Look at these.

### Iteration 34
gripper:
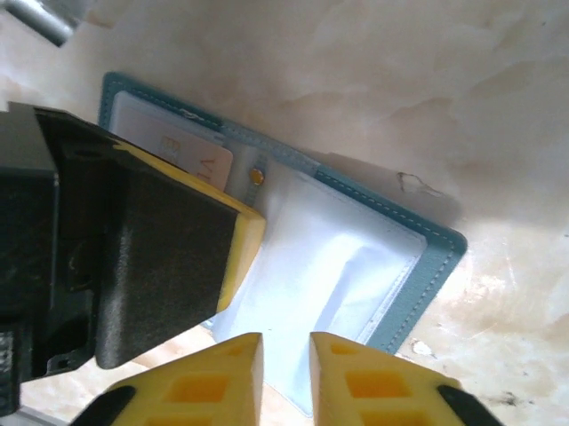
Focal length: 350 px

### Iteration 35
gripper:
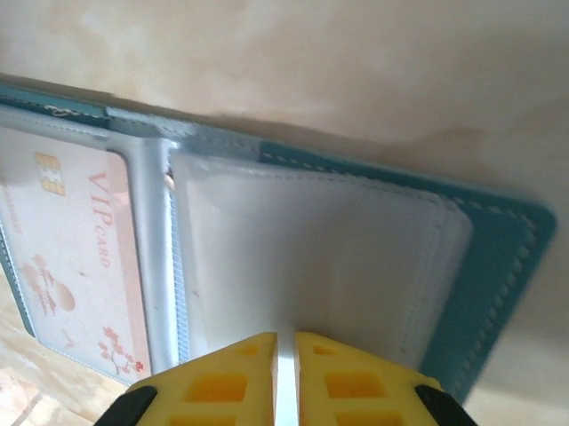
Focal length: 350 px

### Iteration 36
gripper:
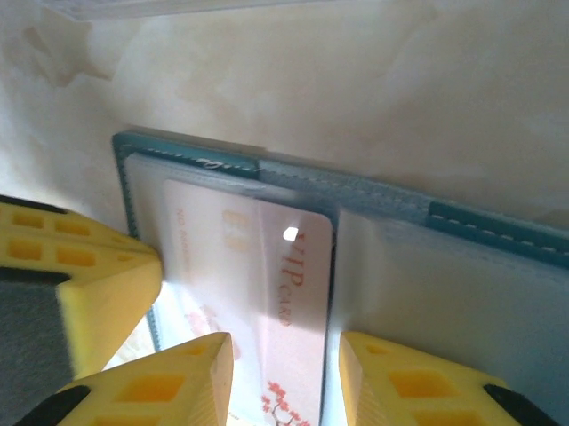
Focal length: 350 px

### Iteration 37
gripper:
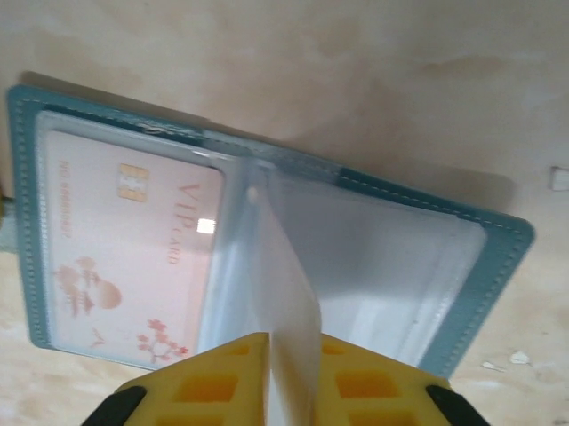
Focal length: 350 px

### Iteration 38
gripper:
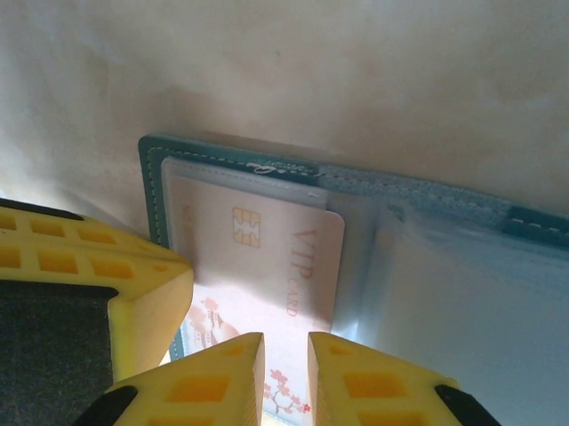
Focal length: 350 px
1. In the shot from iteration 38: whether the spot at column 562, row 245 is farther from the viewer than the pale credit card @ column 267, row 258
No
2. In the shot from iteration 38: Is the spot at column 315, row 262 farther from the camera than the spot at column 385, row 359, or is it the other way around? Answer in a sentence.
The spot at column 315, row 262 is the farther one.
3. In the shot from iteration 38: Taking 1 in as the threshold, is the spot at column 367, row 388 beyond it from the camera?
Yes
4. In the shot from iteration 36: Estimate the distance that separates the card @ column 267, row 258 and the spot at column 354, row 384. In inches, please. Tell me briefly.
Somewhere around 1.6 in.
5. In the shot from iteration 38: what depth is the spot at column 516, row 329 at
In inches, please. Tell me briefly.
About 3.1 in from the camera.
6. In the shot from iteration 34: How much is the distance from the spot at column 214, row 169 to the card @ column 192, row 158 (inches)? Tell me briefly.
~0.4 in
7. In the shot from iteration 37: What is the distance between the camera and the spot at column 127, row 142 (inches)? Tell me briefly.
Depth: 4.0 in.
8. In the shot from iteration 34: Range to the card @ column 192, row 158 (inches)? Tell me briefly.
About 5.8 in from the camera.
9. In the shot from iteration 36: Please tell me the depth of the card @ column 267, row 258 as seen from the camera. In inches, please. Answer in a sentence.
That's 3.9 in.
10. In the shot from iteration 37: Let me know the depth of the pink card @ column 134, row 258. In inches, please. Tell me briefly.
4.6 in.
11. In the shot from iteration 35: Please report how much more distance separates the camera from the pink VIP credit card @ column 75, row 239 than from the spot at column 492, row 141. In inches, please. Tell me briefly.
1.6 in, approximately.
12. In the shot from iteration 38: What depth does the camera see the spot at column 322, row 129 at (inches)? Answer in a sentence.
I'd say 3.4 in.
